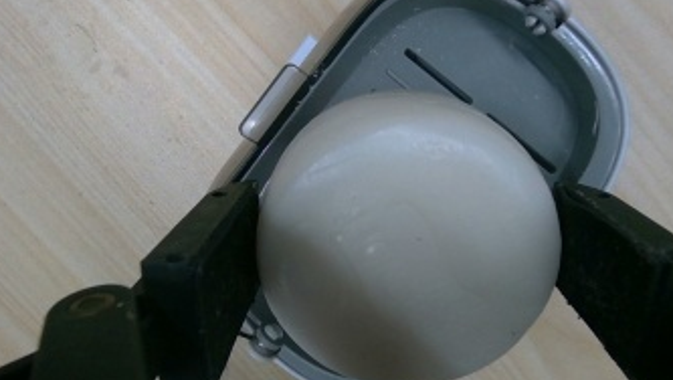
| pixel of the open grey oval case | (603, 108) |
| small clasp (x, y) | (277, 100) |
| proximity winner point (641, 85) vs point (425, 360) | point (425, 360) |
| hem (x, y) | hem not found |
